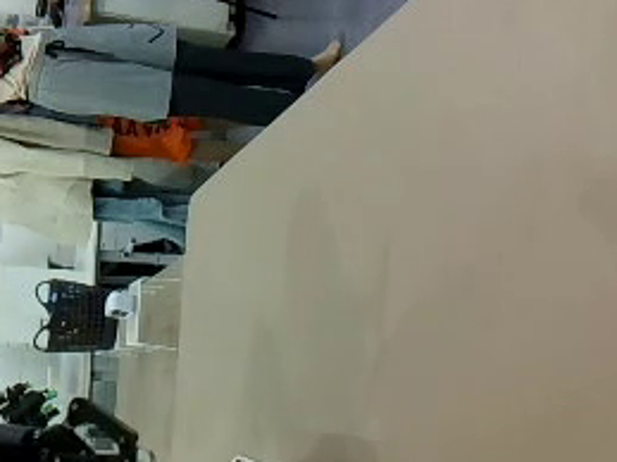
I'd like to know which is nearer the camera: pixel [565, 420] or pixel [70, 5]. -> Pixel [565, 420].
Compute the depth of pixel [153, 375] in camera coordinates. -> Approximately 243.3 cm.
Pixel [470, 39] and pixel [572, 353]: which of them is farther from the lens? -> Pixel [470, 39].
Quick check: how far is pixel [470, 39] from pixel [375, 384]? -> Approximately 25.9 cm.
